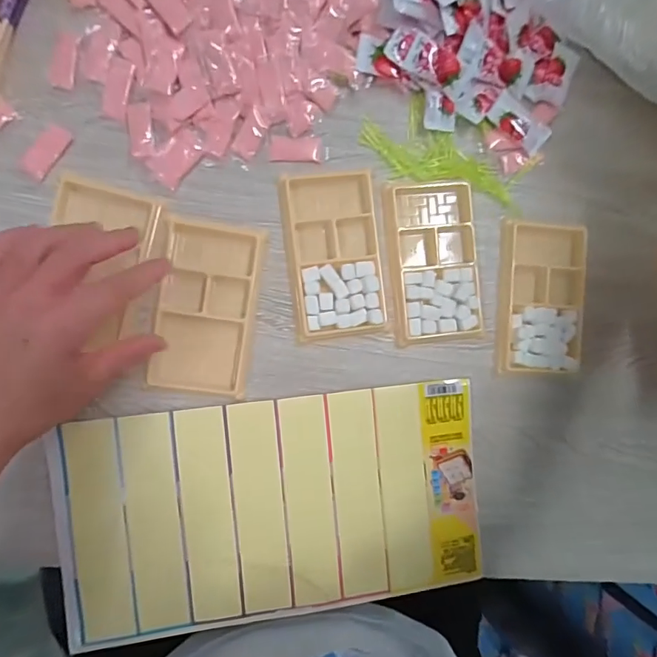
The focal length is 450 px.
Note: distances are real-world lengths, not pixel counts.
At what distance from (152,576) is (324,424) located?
0.176m

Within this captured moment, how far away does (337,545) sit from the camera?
1.194ft

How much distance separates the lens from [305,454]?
35.8 cm

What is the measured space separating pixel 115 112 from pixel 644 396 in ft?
1.690

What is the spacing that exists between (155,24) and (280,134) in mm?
120

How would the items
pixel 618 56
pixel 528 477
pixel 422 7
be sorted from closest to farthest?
pixel 618 56
pixel 422 7
pixel 528 477

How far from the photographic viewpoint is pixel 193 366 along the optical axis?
34.8cm

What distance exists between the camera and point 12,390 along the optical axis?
0.229 meters

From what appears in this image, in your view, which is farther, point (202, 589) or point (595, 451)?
point (595, 451)

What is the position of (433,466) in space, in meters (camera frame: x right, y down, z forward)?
(0.089, 0.117, 0.379)

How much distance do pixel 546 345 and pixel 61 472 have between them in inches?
15.83

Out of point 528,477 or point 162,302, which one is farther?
point 528,477

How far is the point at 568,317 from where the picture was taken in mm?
390

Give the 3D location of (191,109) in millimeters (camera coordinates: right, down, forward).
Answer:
(-106, -169, 345)

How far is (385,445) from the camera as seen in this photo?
0.370 meters

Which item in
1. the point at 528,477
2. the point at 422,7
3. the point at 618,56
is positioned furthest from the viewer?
the point at 528,477

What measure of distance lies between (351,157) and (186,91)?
0.137 meters

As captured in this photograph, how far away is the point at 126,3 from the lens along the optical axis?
0.340m

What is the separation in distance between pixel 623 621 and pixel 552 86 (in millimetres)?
899

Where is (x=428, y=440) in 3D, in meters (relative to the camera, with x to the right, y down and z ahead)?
(0.084, 0.095, 0.377)

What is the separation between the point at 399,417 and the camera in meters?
0.372

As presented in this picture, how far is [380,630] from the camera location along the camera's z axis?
369 mm

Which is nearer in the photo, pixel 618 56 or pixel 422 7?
pixel 618 56
